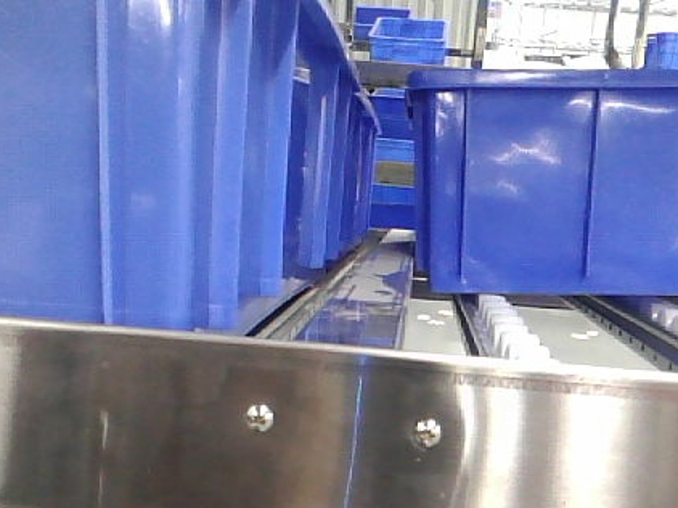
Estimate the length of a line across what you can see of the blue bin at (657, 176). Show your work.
Actual span ~ 16.8 cm
Edge pixels: (657, 293), (658, 72)
Span in pixels = sqrt((658 - 657)**2 + (293 - 72)**2) = 221 px
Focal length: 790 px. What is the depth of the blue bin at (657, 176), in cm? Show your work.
Distance = focal length * actual span / span in pixels = 790 * 16.8 / 221 = 60.1 cm
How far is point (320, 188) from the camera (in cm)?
59.4
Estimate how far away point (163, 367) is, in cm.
25.4
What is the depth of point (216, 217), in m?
0.297
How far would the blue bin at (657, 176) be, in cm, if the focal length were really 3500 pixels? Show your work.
Distance = focal length * actual span / span in pixels = 3500 * 16.8 / 221 = 266.1 cm
